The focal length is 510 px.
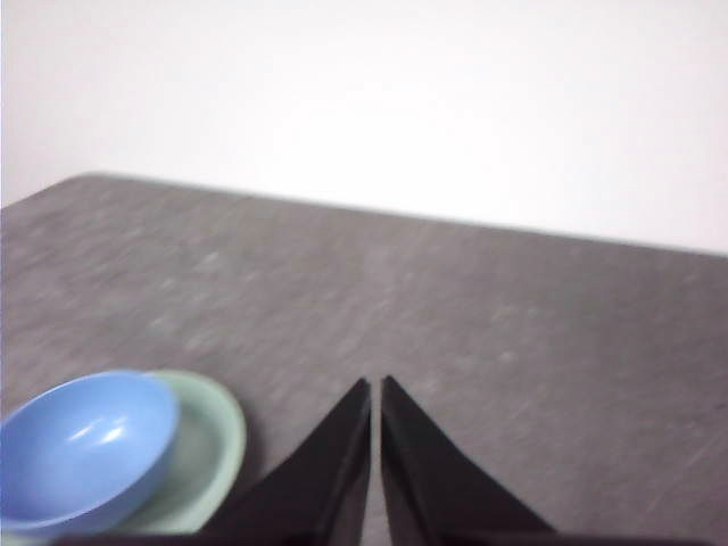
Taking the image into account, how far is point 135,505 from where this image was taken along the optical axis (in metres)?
0.347

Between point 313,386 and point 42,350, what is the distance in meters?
0.298

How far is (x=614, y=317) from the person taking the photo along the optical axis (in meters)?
0.564

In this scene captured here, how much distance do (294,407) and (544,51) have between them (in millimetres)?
494

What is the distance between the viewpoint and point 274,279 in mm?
649

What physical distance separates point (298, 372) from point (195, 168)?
0.519 m

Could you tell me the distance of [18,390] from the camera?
0.495m

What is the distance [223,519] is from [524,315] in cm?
53.6

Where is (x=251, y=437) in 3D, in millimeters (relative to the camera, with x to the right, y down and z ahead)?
(-103, 142, 440)

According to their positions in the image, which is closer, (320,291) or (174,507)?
(174,507)

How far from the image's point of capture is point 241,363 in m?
0.518

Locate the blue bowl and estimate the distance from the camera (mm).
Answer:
(82, 448), 416 mm

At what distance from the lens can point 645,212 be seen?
0.668 meters

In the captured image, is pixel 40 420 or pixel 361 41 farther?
pixel 361 41

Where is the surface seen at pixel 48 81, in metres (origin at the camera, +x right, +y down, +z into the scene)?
(-0.561, -0.329, 0.887)

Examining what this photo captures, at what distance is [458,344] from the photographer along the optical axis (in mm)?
535

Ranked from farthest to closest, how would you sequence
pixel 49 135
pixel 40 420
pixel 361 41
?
pixel 49 135, pixel 361 41, pixel 40 420

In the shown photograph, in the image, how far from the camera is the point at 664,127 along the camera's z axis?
610 mm
